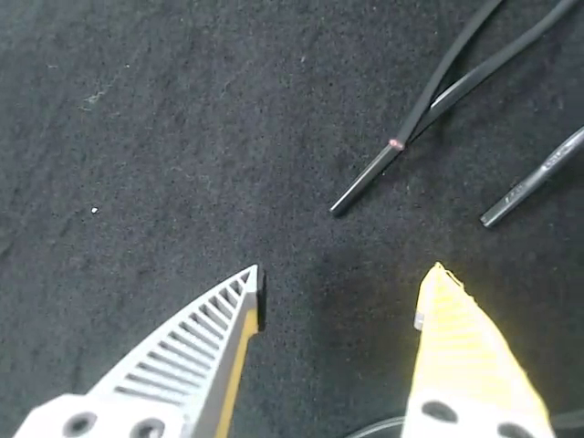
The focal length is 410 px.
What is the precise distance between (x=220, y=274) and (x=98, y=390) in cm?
7.5

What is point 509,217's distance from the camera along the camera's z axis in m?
0.134

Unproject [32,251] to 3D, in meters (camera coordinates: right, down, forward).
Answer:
(-0.106, 0.016, 0.177)

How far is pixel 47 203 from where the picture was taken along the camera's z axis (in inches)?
7.07

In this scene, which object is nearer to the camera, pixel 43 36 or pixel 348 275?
pixel 348 275

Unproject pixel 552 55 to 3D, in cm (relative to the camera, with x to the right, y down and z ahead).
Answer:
(9.1, -5.3, 13.9)

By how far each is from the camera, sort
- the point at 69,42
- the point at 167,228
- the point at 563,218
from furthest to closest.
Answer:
the point at 69,42 → the point at 167,228 → the point at 563,218

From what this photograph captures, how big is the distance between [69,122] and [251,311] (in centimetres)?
12.9

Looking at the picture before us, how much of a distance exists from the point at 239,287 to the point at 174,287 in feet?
0.166

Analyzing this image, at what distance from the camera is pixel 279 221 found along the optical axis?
152mm

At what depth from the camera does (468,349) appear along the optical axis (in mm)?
91

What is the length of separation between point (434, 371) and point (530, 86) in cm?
10.5

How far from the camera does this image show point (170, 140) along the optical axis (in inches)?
6.69

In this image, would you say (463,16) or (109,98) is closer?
(463,16)

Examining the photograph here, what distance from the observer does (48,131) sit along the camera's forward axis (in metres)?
0.186

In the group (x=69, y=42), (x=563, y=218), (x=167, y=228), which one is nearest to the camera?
(x=563, y=218)

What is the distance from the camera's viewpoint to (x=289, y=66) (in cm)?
16.2

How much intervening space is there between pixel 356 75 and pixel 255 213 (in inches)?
2.51

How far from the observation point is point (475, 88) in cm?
14.3

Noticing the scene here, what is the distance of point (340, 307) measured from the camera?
0.465ft

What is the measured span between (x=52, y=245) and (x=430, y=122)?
158 mm

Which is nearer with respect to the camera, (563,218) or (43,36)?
(563,218)

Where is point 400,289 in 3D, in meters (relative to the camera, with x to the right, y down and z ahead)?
(0.039, 0.025, 0.138)
